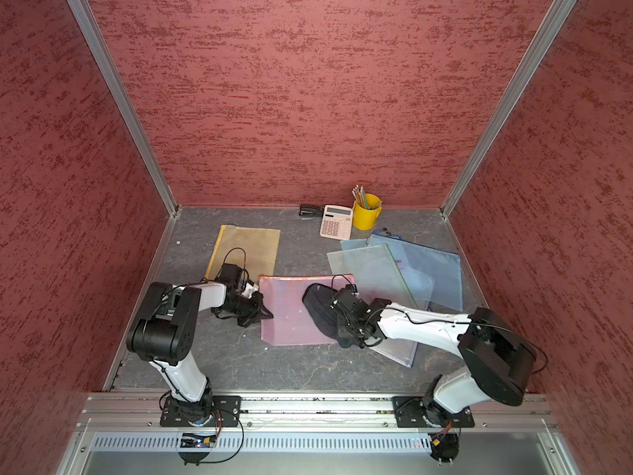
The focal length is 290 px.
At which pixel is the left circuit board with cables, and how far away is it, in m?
(187, 440), 0.734 m
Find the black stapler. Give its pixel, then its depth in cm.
(305, 211), 119.8 cm
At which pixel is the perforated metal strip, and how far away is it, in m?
(281, 442), 0.716 m
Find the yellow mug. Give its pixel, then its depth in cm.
(364, 219), 111.3 cm
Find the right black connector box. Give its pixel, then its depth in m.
(446, 445), 0.714 m
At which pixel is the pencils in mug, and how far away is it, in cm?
(358, 192), 105.5 cm
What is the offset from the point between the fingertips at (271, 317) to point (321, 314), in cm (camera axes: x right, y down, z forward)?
16.2, -1.2, -0.6
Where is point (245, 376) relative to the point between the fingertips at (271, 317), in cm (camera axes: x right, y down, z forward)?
-6.4, 13.5, -11.0
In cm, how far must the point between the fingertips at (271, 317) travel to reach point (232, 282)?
20.3
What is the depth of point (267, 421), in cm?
74.4
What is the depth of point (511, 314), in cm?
89.8
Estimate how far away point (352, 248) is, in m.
1.101
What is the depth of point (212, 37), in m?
0.767
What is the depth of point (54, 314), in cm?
66.2
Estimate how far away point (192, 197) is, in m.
1.225
